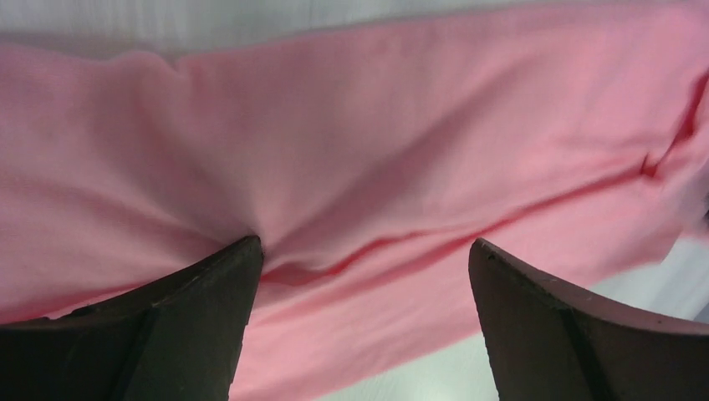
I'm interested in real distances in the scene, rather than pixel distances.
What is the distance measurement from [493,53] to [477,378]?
0.291m

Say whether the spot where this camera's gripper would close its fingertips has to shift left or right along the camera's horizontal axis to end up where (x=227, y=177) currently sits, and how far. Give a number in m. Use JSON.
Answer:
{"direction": "left", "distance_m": 0.049}

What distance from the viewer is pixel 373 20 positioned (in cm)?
12.5

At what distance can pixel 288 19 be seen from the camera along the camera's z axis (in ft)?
0.373

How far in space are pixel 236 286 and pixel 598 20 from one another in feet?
0.646

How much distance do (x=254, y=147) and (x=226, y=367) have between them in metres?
0.075

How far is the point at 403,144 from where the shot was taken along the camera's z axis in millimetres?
157

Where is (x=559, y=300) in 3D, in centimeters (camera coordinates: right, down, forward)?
(4.6, 2.3, 8.4)

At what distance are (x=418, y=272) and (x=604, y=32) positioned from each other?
154mm

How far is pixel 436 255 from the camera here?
20.6 cm

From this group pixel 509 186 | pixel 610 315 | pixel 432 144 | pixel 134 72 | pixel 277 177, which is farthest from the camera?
pixel 509 186

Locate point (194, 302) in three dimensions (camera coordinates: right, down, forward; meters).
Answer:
(-0.044, 0.027, 0.094)

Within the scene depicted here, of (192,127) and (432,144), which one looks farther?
(432,144)

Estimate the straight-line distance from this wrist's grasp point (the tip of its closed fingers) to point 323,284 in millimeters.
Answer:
43

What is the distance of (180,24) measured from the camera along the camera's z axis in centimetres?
10.3

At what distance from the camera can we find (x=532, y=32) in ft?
0.509

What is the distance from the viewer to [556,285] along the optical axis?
95 mm

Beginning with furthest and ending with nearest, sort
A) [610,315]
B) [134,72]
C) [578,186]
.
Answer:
1. [578,186]
2. [134,72]
3. [610,315]

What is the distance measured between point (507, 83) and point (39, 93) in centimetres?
17.0

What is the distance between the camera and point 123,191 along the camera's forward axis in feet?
0.391

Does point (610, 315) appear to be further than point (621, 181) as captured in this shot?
No

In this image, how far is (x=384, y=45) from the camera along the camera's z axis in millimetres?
131

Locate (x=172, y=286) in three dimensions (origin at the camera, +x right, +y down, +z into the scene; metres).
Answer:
(-0.048, 0.022, 0.092)

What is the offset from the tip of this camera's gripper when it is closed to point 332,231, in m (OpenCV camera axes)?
(-0.013, -0.005, 0.017)

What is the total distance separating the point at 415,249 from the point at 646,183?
196 millimetres

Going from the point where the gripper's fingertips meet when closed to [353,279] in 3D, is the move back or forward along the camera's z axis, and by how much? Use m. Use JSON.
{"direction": "forward", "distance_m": 0.039}

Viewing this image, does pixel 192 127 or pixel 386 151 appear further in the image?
pixel 386 151
